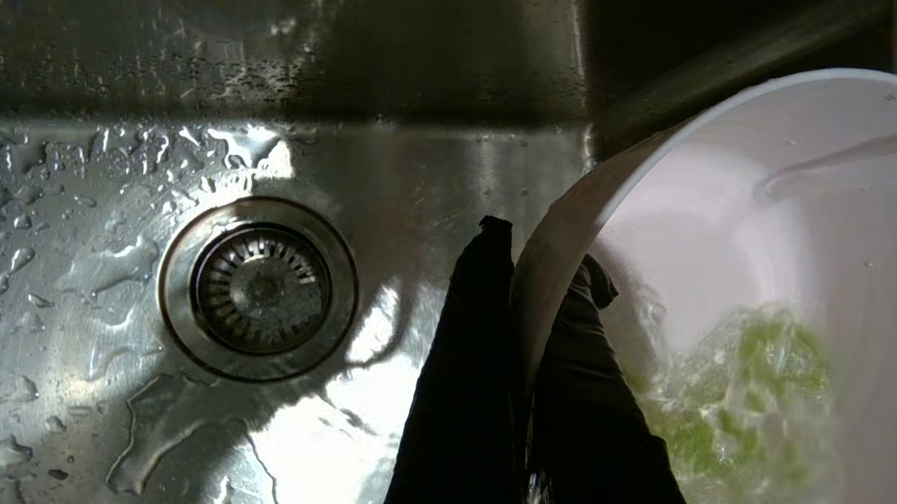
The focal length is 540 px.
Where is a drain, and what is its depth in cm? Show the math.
Position in the image: (259, 273)
Opposite edges: (159, 288), (356, 288)
Size in the image = 356 - 159 = 197 px
Real size ≈ 11.4 cm
Distance = focal length * real size / size in the image = 540 * 11.4 / 197 = 31.2 cm
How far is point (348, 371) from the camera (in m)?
0.344
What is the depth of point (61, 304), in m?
0.295
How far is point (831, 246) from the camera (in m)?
0.164
